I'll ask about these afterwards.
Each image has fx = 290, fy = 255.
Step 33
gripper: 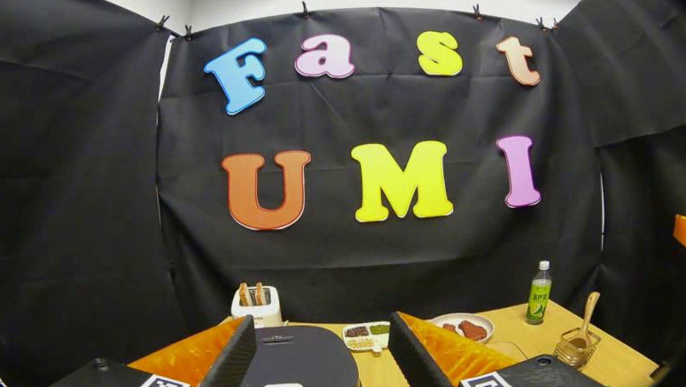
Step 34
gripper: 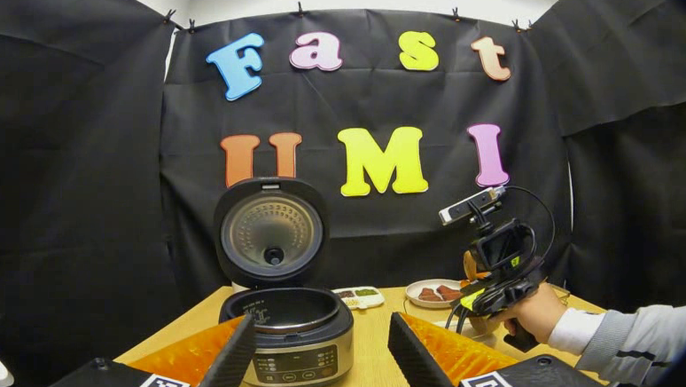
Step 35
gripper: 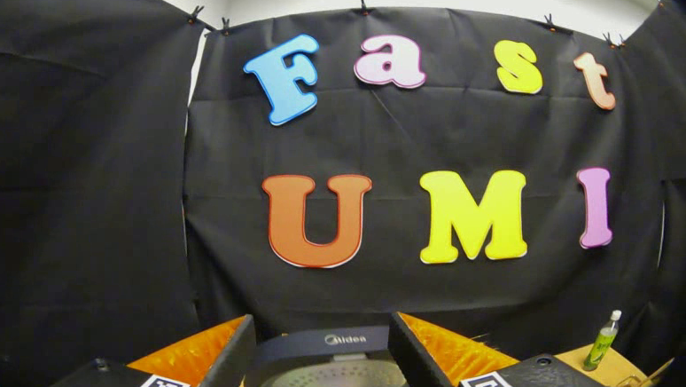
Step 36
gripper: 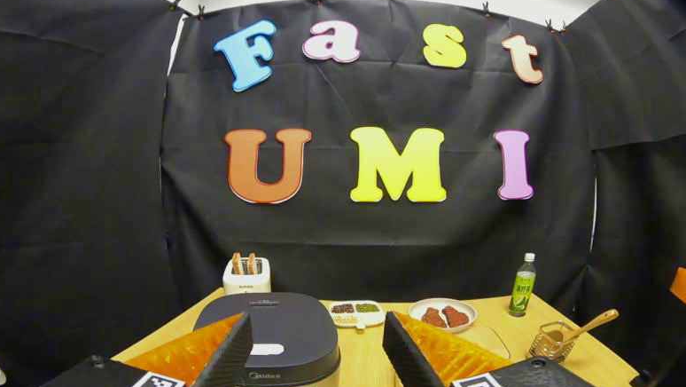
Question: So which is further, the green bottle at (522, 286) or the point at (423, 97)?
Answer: point at (423, 97)

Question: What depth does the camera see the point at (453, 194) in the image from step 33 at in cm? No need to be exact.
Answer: 89

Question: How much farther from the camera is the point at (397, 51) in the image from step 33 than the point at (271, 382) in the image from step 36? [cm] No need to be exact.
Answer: 65

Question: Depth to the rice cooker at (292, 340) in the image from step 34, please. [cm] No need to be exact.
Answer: 34

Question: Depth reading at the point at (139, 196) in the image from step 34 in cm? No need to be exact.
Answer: 84

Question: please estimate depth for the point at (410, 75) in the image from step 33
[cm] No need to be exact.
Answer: 90

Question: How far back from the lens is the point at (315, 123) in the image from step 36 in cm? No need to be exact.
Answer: 93

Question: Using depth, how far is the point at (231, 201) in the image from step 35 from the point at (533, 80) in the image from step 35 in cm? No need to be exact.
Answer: 106

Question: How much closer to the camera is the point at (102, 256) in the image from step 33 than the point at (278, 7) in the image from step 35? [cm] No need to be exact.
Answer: 29

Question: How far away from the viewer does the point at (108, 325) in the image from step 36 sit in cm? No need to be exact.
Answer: 60

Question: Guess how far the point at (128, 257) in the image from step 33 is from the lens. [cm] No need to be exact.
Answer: 72

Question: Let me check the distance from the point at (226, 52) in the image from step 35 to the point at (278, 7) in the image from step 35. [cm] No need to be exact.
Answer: 35

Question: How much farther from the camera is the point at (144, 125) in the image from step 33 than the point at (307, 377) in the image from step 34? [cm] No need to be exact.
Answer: 49

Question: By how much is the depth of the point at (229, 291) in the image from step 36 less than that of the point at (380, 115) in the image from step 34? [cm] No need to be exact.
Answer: 42

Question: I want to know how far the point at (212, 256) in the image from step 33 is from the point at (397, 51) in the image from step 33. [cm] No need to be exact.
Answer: 107

